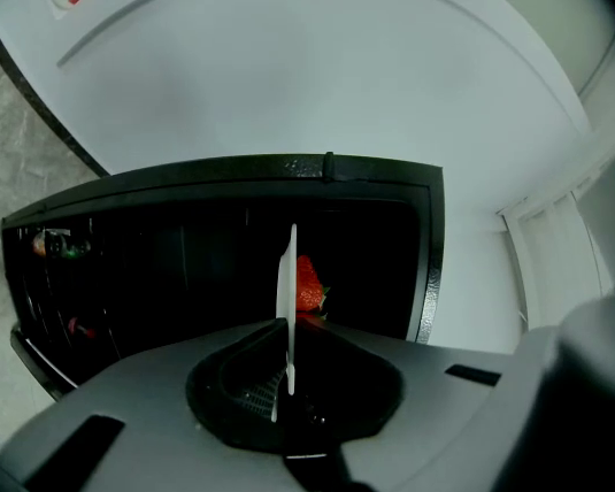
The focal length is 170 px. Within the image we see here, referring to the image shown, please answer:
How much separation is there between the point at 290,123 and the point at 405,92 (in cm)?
32.7

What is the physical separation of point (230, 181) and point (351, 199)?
89mm

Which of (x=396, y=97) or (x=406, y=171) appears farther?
(x=396, y=97)

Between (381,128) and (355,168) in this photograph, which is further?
(381,128)

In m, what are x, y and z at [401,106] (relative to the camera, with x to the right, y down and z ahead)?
(0.254, -0.354, 0.345)

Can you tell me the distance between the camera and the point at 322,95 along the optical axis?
32.1cm

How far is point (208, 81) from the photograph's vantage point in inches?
10.35

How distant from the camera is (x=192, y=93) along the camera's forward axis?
27.0cm

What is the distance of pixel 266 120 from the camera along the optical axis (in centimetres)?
31.9

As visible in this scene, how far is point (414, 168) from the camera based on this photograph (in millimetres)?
124

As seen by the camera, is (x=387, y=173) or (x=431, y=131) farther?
(x=431, y=131)

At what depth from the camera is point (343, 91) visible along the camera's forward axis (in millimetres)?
324

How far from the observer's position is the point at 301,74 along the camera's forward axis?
292 mm

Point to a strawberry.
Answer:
(310,286)

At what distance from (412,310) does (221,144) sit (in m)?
0.442

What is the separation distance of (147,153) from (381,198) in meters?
0.518

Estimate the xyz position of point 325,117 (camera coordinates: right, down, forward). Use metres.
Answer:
(0.047, -0.288, 0.335)

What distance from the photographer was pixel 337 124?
1.120ft
